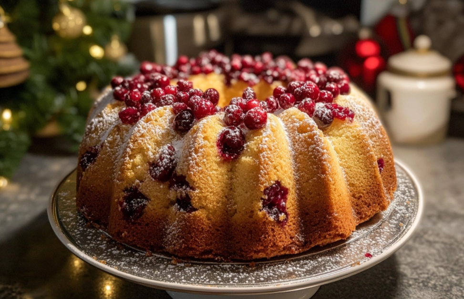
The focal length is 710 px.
Along the camera's viewing axis, the bundt cake seen at 234,158 is 56.7 centimeters out.
The range from the camera to the white ceramic jar is 94.9 centimeters.
Measured from the camera, the jar lid is 94.3 centimeters away.
The distance between the camera and the spot at pixel 34,25 comes out to 88.1 centimeters.
